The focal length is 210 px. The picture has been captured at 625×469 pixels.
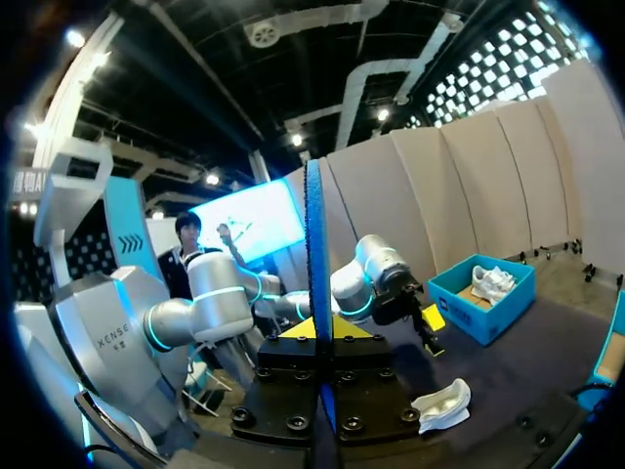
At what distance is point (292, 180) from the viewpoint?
206.4 centimetres

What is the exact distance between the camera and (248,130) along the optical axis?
437.6 centimetres

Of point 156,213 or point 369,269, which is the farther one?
point 156,213

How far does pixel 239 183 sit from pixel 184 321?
19.661ft

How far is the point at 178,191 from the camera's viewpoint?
14.763ft

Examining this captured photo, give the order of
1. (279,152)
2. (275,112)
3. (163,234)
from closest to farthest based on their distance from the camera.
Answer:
(163,234) → (275,112) → (279,152)

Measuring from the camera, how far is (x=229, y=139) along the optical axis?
4.241 meters

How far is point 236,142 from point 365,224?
13.409ft

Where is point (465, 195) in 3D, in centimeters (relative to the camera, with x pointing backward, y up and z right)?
(-197.2, 52.0, 162.1)

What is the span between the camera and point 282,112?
428.3cm

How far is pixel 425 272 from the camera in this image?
1.923 m

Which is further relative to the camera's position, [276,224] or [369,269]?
[276,224]

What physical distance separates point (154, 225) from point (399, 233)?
330.1cm

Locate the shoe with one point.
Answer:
(441, 407)

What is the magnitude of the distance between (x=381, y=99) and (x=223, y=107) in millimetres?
4191

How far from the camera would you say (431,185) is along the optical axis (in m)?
1.830

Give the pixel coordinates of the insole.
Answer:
[317, 274]

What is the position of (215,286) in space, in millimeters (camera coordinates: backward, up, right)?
(-365, -94, -225)

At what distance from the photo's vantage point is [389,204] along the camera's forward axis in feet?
6.212
